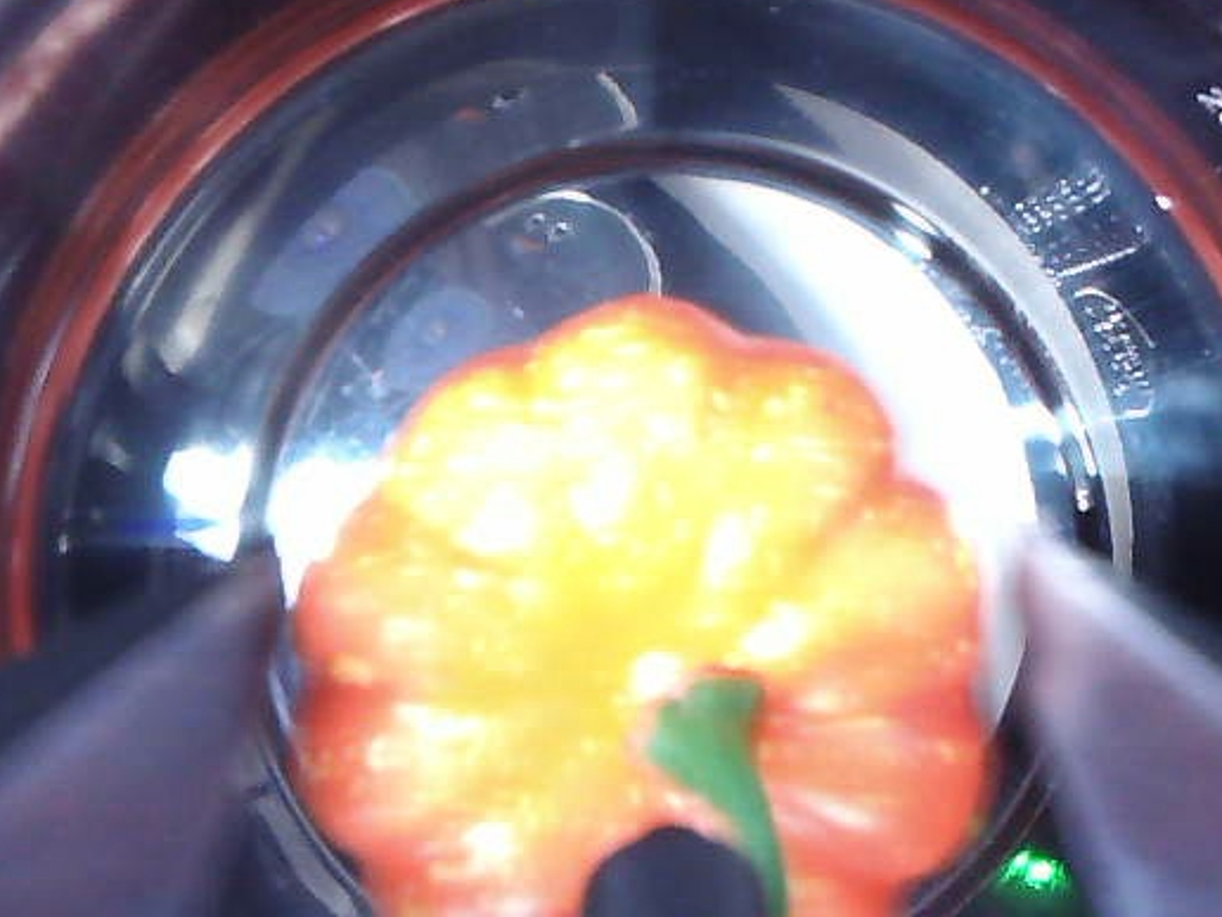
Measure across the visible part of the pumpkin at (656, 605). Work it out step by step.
Actual size ≈ 7.1 cm
Opposite edges: (297, 605), (979, 605)
Apparent size = 979 − 297 = 682 px
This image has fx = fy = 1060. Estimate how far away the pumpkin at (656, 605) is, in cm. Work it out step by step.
Depth = focal length × actual size / apparent size = 1060 × 7.1 / 682 = 11.0 cm
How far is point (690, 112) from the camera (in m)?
0.187
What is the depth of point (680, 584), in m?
0.108
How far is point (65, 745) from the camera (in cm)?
8.6
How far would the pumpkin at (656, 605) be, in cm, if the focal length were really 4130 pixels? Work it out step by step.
Depth = focal length × actual size / apparent size = 4130 × 7.1 / 682 = 43.0 cm
